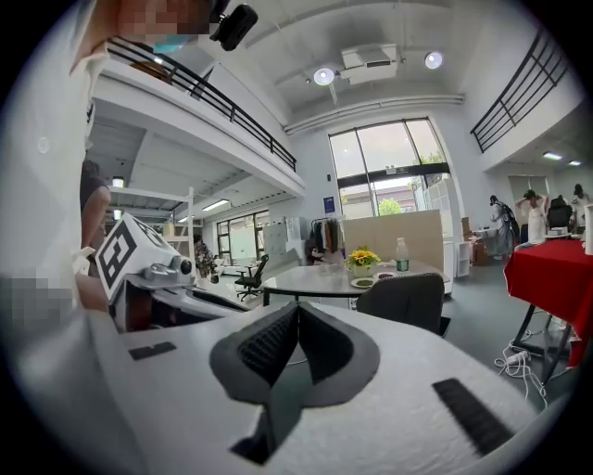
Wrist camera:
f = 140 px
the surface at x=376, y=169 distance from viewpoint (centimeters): 315.9
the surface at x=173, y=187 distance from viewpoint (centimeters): 280.6
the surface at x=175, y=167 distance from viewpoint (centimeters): 213.5
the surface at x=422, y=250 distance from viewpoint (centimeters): 73.1
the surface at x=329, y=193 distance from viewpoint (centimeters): 343.2
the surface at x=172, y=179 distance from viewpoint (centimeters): 247.6
